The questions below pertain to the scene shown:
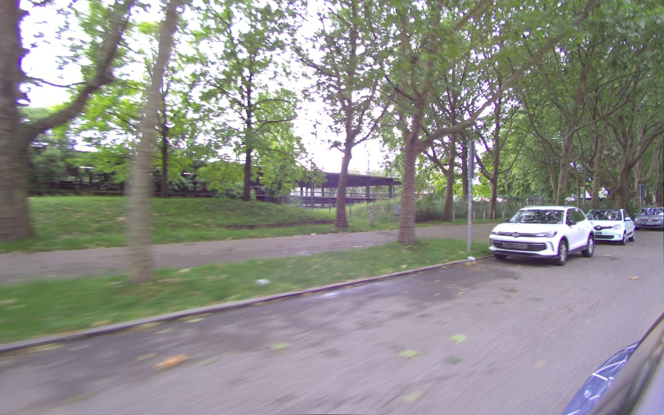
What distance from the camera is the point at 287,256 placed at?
8.91 meters

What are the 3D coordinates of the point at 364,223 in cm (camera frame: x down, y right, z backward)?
(105, 204, -1892)

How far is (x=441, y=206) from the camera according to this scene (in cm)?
2609

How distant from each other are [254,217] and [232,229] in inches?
76.6

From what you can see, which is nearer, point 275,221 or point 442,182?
point 275,221

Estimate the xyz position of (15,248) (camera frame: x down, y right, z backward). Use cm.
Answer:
(117, -833, -916)

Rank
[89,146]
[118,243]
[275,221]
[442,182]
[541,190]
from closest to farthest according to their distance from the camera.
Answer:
1. [118,243]
2. [275,221]
3. [89,146]
4. [442,182]
5. [541,190]

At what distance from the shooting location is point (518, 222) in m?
10.2

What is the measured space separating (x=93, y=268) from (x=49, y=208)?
9068 mm

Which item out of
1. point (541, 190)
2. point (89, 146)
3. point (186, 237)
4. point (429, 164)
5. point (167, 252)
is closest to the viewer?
point (167, 252)

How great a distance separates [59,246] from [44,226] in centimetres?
324

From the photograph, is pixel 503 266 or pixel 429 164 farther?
pixel 429 164

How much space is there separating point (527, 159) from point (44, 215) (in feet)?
177

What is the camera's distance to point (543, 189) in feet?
172

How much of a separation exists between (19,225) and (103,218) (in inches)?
153

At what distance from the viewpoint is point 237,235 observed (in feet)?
43.2

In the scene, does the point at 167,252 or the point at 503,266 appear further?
the point at 167,252

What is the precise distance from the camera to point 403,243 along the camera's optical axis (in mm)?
11201

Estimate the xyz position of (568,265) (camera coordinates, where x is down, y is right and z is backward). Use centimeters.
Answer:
(157, 637, -907)

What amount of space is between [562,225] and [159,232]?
1305 cm

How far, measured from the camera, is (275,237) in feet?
44.1

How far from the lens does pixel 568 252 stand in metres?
9.63

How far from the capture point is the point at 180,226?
14524mm
